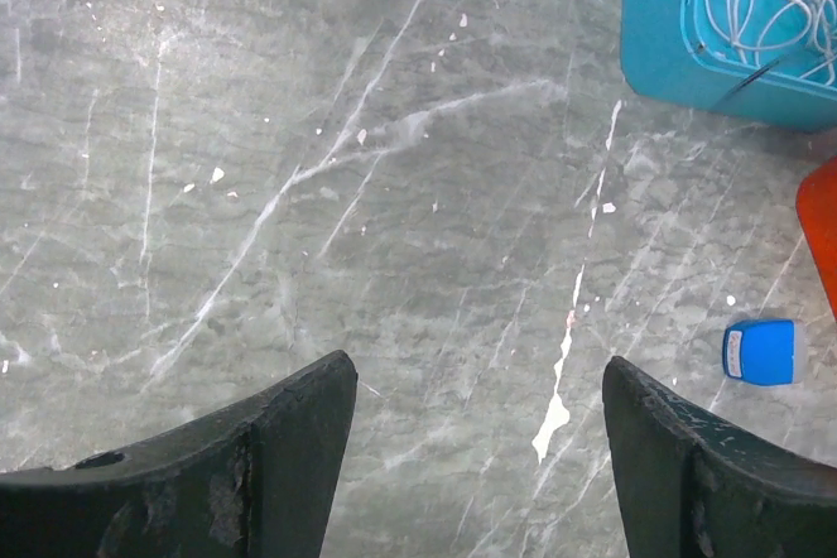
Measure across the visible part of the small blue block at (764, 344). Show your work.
Actual size ≈ 4.2 cm
Endpoints: (764, 320), (764, 385)
Size in the image = 385 - 320 = 65 px
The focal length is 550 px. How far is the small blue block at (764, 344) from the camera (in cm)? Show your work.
Depth = focal length · actual size / size in the image = 550 · 4.2 / 65 = 35.5 cm
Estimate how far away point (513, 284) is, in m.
0.299
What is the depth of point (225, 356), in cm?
24.5
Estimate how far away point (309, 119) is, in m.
0.254
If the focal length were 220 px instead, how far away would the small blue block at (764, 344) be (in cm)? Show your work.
Depth = focal length · actual size / size in the image = 220 · 4.2 / 65 = 14.2 cm
